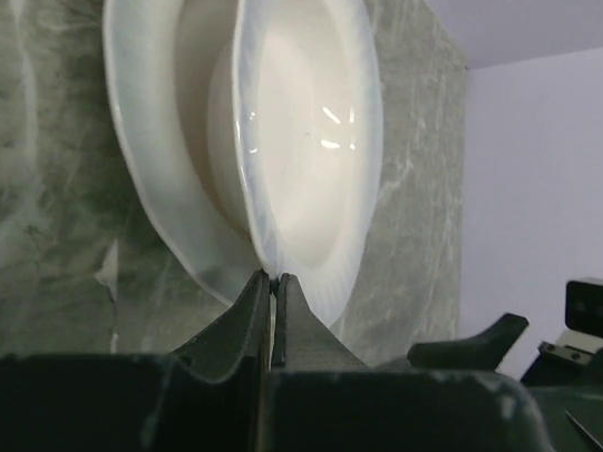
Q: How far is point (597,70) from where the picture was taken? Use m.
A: 0.623
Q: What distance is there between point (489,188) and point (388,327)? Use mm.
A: 380
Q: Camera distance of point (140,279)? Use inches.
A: 7.4
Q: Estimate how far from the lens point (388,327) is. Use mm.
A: 430
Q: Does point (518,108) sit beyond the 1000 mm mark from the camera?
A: nope
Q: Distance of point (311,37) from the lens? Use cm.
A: 22.2
